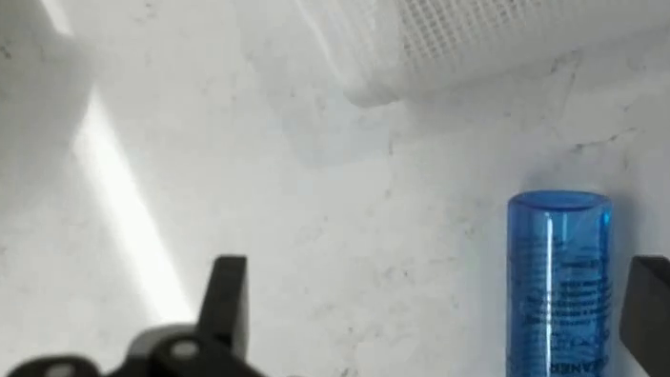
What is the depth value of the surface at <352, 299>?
Approximately 24.7 cm.
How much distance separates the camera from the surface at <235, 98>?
Estimated at 23.9 cm.
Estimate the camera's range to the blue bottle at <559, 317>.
Roughly 21.7 cm.
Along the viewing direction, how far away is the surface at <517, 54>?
I'd estimate 23.2 cm.
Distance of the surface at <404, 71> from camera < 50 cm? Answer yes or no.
yes
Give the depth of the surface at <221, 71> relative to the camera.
About 23.7 cm.
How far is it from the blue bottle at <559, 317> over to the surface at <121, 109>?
Roughly 16.0 cm.
